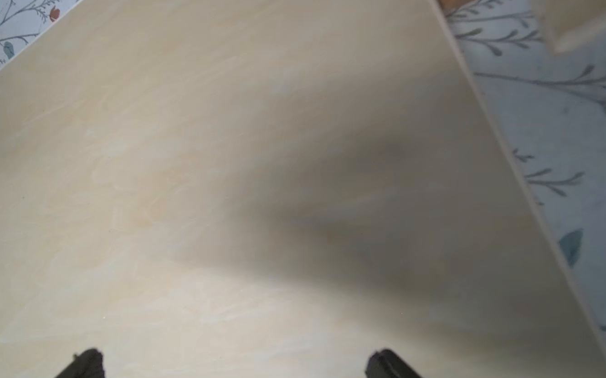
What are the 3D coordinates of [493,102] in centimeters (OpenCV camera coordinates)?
(7.9, -3.4, 15.1)

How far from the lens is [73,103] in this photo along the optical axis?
187 millimetres

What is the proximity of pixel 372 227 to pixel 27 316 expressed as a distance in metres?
0.242

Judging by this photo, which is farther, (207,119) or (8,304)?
(8,304)

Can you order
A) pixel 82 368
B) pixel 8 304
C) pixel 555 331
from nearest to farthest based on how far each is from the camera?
1. pixel 82 368
2. pixel 555 331
3. pixel 8 304

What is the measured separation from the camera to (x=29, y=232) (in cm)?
18.9

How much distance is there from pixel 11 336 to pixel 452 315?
285 millimetres

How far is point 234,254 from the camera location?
0.528 feet

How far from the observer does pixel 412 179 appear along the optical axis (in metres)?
0.151

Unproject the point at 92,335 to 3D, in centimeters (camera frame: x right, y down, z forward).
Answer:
(-13.7, 8.9, 17.5)

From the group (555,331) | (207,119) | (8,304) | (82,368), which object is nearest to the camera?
(82,368)

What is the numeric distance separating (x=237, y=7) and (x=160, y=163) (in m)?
0.094

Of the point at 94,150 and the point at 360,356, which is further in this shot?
the point at 94,150

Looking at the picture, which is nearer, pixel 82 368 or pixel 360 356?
pixel 82 368

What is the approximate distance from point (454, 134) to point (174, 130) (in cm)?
14.3

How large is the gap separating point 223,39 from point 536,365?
7.88 inches

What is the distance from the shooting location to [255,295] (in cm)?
15.8

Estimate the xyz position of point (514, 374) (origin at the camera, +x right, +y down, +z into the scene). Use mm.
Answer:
(83, 70, 143)

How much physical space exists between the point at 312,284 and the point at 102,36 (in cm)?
20.1

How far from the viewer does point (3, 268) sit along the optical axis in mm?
192

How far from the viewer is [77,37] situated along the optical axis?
19.1 centimetres

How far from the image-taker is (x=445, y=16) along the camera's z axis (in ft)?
0.511

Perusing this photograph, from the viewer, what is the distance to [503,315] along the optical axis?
0.144 metres
